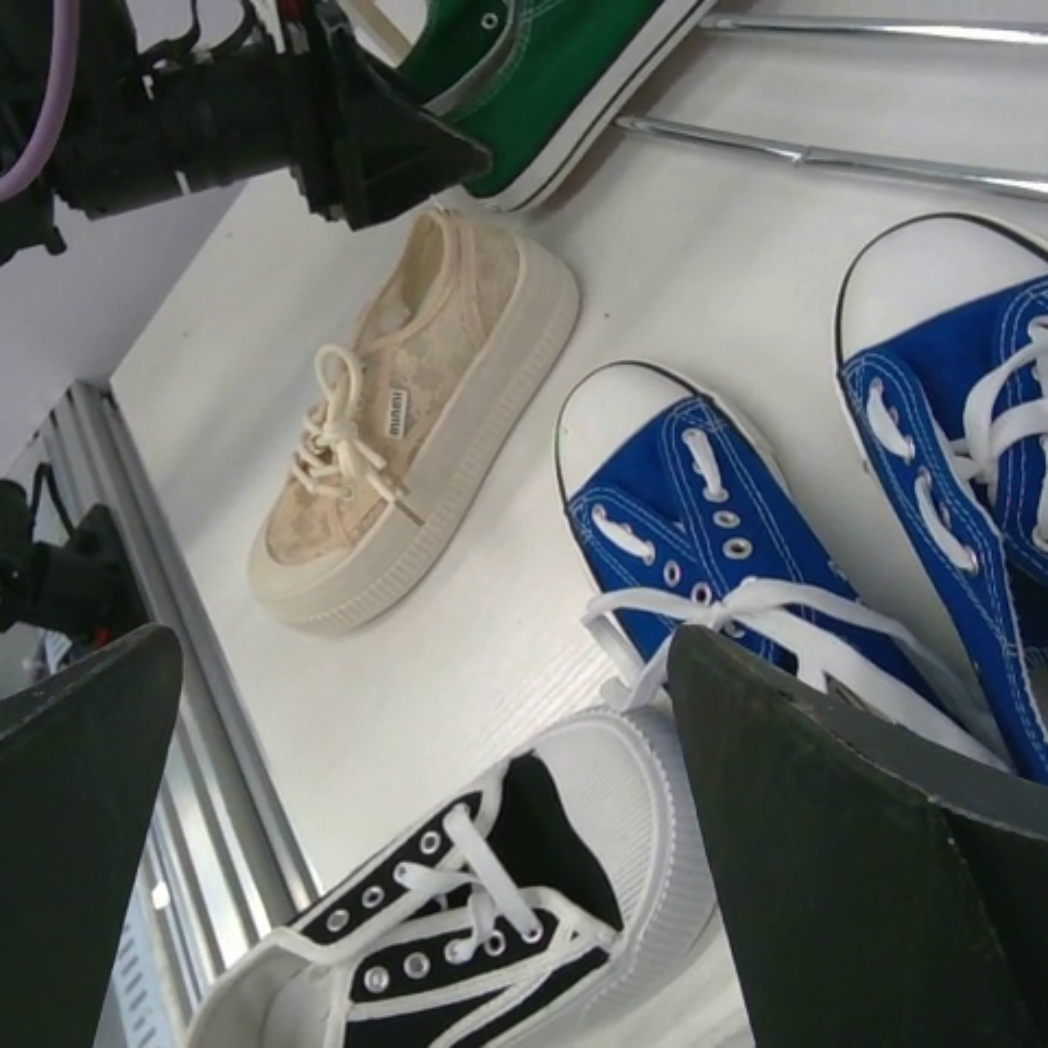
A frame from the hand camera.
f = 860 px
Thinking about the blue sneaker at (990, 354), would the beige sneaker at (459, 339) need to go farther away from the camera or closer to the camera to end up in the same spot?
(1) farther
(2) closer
(2) closer
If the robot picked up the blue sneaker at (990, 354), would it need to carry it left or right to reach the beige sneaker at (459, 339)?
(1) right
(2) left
(2) left
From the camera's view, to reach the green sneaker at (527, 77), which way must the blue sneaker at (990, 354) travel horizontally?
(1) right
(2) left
(2) left
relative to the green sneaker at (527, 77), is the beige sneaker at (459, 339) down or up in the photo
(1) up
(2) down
(2) down
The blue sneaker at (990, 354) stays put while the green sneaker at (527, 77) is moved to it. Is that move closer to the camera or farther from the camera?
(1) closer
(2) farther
(1) closer
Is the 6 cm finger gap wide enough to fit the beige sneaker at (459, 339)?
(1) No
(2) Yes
(1) No
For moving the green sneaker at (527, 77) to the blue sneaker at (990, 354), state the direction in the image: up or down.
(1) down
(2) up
(1) down
